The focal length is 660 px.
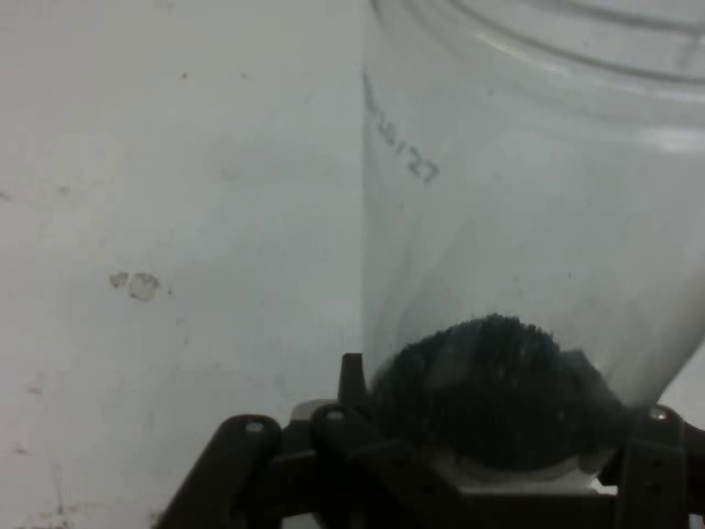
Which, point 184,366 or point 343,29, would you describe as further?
point 343,29

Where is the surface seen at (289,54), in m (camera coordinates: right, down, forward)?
(-0.034, -0.111, 0.353)

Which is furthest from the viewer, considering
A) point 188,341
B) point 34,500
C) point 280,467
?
point 188,341

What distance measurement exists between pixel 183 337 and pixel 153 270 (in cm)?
3.5

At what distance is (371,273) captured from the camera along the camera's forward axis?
0.915 ft

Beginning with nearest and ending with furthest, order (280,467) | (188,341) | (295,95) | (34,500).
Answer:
1. (280,467)
2. (34,500)
3. (188,341)
4. (295,95)

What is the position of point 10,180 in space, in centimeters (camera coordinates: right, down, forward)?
(-15.5, -3.8, 30.4)

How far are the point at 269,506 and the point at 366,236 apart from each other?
17.3 centimetres

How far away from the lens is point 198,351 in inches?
10.20

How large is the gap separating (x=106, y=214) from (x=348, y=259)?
10.9 centimetres

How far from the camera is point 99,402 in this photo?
0.25 metres

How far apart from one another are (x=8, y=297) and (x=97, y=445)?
0.08 meters

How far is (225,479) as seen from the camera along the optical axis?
112 millimetres

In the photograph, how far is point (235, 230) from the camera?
0.952ft

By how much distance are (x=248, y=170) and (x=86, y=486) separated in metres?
0.15

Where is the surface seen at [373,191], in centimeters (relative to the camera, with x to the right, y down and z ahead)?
(1.0, -3.3, 30.1)

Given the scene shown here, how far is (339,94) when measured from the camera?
1.107 ft

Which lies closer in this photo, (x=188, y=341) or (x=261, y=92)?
(x=188, y=341)

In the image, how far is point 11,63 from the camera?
0.35m

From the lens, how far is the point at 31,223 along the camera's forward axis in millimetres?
291

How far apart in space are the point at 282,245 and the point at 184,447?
0.09 m

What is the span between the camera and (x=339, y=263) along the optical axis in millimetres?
281
